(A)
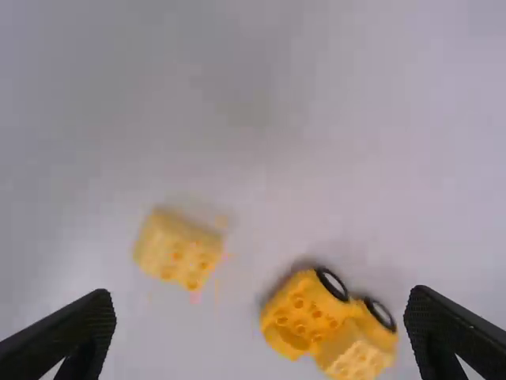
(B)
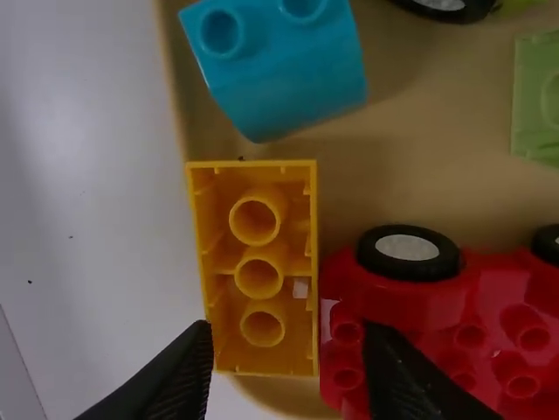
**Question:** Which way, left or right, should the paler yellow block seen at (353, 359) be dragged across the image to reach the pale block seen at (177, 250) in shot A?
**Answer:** left

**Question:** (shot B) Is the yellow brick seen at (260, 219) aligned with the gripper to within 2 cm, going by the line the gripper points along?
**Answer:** no

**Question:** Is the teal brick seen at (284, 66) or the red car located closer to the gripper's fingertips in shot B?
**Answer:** red car

